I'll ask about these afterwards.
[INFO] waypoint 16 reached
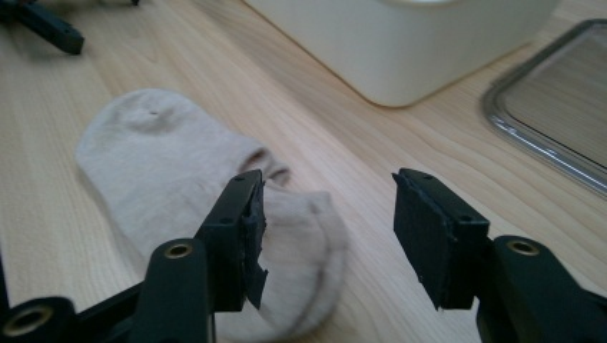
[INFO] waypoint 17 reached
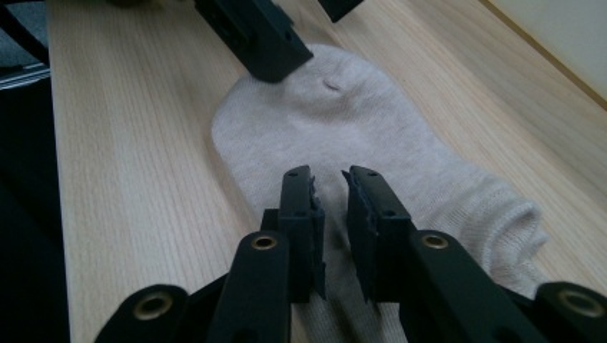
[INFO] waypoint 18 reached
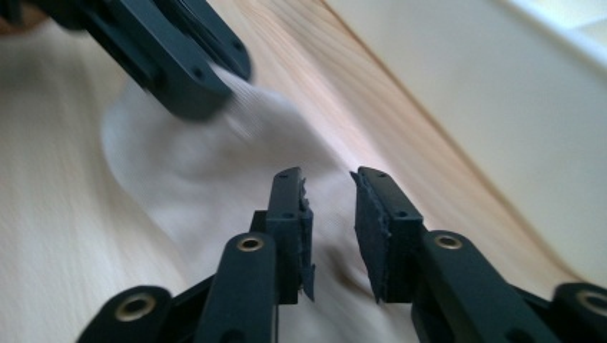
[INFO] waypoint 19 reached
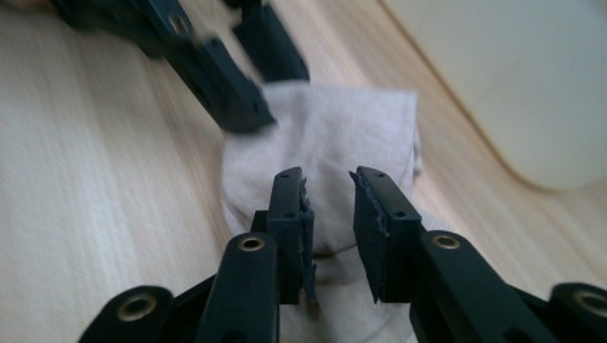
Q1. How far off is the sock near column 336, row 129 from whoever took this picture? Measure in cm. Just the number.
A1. 10.5

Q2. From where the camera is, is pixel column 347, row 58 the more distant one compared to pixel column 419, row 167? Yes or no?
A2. Yes

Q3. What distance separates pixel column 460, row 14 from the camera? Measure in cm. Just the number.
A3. 15.1

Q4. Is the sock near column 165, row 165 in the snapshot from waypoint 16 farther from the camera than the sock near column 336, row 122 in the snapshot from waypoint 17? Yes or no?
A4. Yes

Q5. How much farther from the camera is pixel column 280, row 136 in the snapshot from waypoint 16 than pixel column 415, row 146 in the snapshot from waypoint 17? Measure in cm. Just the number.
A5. 9.4

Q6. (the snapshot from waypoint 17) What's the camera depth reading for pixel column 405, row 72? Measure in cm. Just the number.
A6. 15.3

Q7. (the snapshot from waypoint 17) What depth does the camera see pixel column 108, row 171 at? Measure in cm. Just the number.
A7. 12.3

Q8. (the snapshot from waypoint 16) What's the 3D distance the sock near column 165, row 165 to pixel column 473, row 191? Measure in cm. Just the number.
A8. 18.2

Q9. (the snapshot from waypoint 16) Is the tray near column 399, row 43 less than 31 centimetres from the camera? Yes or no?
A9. Yes

